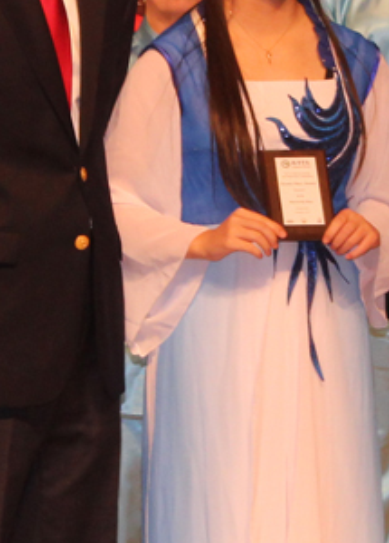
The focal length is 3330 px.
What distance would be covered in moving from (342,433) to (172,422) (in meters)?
0.27

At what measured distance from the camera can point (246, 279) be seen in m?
5.26

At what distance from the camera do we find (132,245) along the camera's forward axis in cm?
523

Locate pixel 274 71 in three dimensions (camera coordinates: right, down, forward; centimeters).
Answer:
(13, -32, 533)

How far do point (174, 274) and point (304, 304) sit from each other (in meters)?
0.22

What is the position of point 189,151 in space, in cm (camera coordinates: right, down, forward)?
(-1, -19, 526)

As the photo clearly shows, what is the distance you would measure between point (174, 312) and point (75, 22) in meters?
0.49

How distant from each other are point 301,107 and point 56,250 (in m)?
0.53

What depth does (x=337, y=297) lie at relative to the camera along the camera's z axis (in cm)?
533

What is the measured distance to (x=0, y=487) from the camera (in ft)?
16.4

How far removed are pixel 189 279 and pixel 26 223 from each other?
41cm

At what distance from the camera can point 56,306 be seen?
5.02m

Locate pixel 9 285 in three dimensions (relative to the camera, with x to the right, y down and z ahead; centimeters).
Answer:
(-27, 2, 495)

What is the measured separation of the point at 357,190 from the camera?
5.46 meters

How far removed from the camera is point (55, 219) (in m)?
4.97

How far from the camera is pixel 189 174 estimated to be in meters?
5.28

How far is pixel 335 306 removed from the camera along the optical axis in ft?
17.4

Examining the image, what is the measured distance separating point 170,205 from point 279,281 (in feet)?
0.71
